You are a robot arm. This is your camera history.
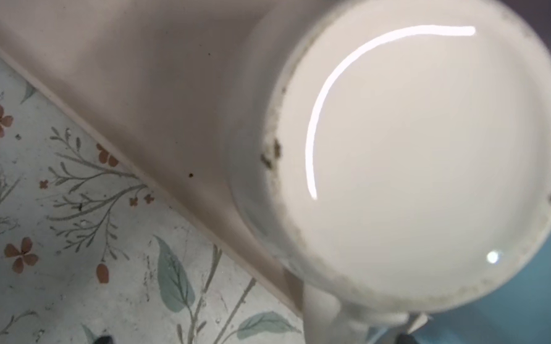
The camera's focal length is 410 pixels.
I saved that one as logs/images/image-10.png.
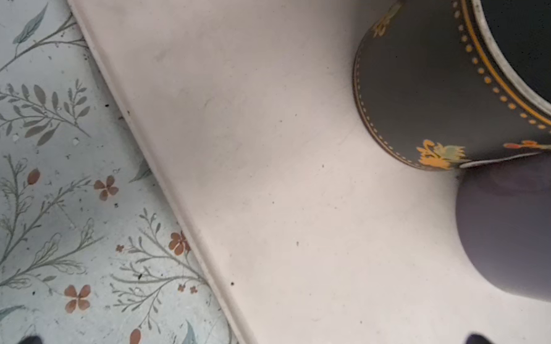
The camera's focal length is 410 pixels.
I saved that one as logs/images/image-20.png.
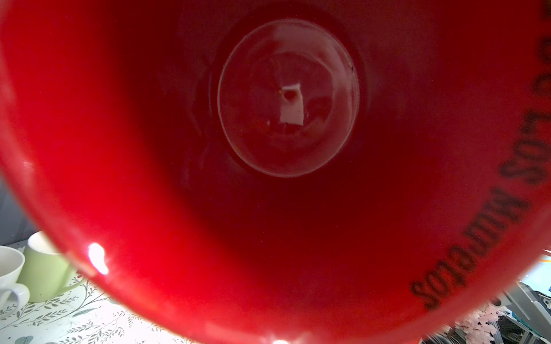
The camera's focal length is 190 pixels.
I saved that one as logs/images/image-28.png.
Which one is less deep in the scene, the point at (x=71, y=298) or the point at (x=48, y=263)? The point at (x=48, y=263)
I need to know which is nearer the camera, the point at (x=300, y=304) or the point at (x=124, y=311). The point at (x=300, y=304)
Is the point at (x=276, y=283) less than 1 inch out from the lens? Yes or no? No
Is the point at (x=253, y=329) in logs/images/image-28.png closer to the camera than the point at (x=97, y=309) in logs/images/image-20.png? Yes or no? Yes
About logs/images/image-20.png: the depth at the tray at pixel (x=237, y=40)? Approx. 9.8 inches
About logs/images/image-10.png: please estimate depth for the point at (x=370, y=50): Approx. 2.7 inches
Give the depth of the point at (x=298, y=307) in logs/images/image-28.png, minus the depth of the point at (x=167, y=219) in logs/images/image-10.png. -4.4 inches
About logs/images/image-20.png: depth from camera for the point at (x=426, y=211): Approx. 10.5 inches
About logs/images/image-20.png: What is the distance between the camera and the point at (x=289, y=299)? Approx. 9.6 inches
